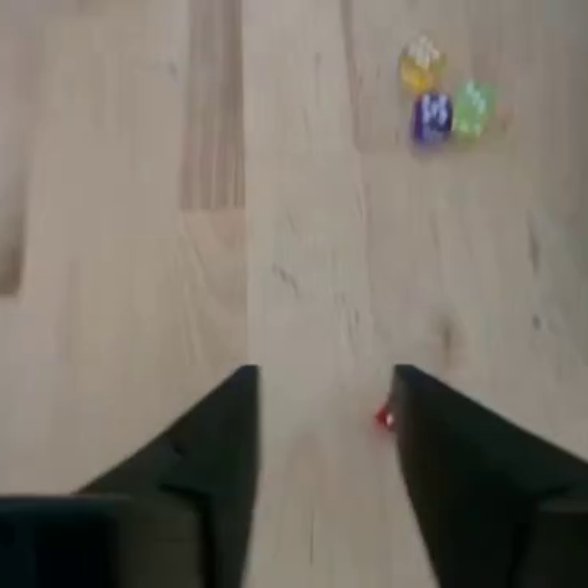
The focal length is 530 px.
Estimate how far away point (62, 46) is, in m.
0.24
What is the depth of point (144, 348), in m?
0.20
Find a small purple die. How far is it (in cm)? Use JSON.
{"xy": [432, 108], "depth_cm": 20.4}
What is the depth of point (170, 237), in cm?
21.4
